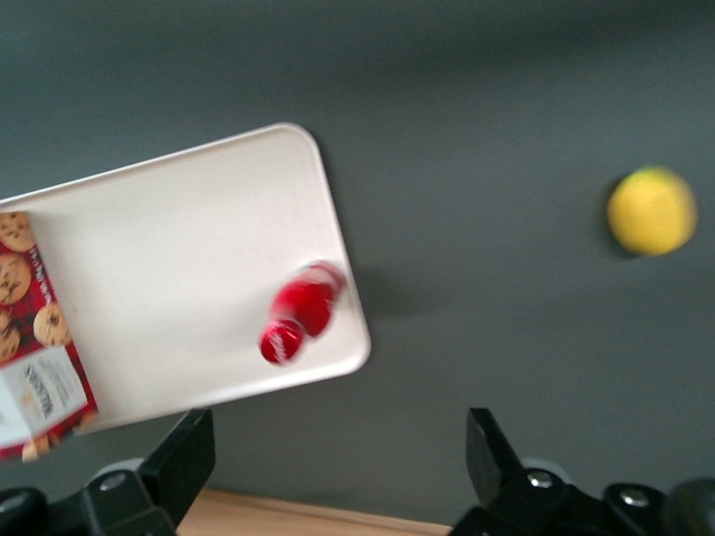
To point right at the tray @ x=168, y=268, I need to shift 19.7 cm left and 1.5 cm up.
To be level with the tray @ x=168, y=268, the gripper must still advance 30.1 cm.
